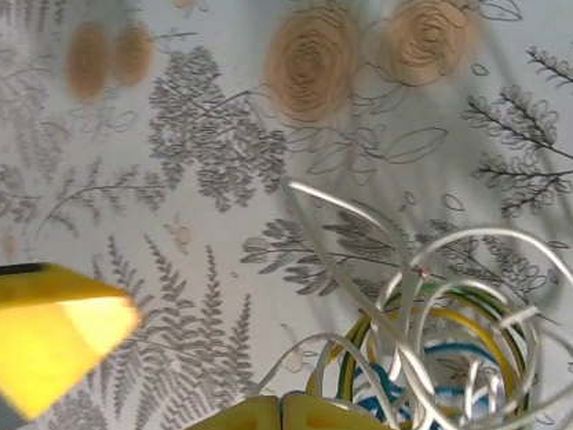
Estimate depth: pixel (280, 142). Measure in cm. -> 19.4
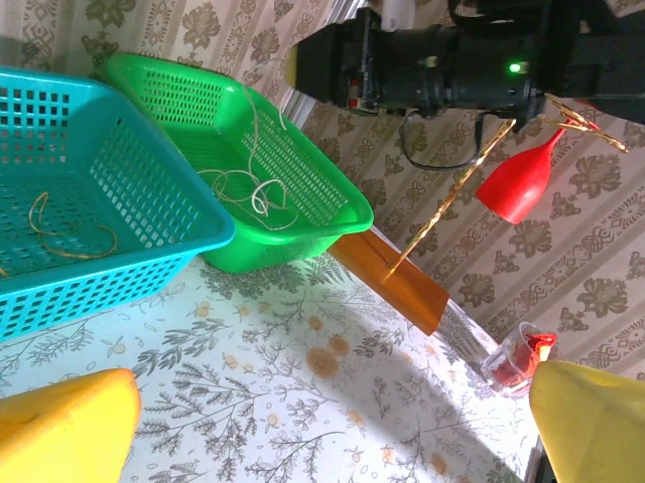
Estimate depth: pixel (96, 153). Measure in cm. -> 44.3
